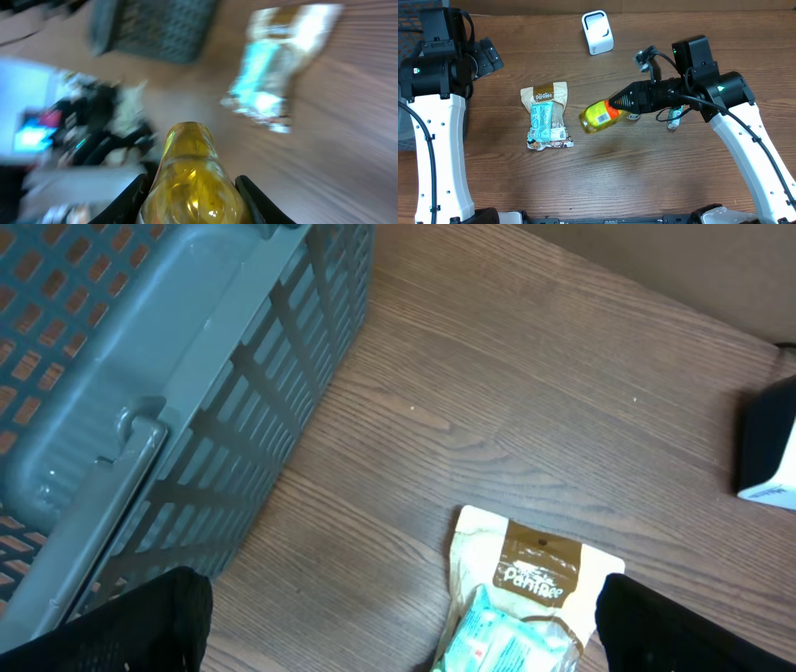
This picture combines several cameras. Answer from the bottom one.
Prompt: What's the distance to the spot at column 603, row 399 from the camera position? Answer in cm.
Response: 43.1

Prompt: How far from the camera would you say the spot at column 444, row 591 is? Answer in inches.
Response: 15.3

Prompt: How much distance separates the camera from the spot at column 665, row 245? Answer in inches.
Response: 16.5

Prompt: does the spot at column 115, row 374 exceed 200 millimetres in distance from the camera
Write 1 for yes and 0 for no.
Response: 1

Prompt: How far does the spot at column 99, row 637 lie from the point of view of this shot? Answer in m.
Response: 0.065

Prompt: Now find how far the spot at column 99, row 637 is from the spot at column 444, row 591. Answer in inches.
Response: 13.9

